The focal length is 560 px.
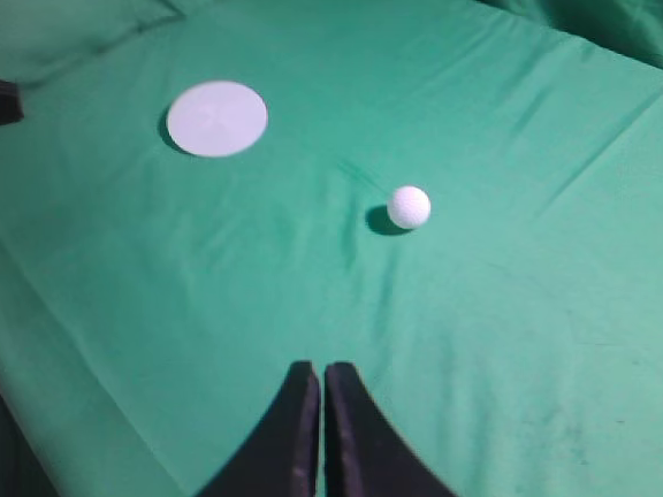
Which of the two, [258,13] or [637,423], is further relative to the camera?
[258,13]

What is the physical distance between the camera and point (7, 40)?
28.33 inches

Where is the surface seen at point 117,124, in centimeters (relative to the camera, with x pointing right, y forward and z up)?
(-26.9, 70.6, 15.6)

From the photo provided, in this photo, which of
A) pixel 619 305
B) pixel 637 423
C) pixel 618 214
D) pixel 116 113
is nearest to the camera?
pixel 637 423

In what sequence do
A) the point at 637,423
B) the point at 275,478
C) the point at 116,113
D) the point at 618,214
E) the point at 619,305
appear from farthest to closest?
the point at 116,113
the point at 618,214
the point at 619,305
the point at 637,423
the point at 275,478

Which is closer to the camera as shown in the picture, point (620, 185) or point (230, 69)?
point (620, 185)

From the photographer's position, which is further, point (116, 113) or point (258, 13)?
point (258, 13)

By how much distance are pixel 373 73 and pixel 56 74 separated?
447 mm

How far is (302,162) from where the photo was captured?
2.077 ft

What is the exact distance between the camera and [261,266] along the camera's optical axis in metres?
0.54

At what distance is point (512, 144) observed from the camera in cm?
61.6

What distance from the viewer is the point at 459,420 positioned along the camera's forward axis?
43.3 centimetres

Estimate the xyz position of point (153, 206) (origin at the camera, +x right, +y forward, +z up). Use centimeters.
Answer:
(-19.2, 60.8, 4.5)

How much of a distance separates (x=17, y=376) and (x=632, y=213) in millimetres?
573

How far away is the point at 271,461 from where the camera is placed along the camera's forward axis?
0.258ft

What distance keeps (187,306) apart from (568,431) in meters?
0.33

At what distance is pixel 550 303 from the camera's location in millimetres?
489

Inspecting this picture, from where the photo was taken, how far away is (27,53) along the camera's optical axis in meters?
0.75

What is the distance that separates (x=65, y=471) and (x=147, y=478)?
6.7cm

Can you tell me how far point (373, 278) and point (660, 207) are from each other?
278 mm

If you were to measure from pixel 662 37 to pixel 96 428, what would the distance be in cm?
74.1

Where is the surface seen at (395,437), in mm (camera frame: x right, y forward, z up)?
(10, 87, -29)

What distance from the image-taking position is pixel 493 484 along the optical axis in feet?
1.32
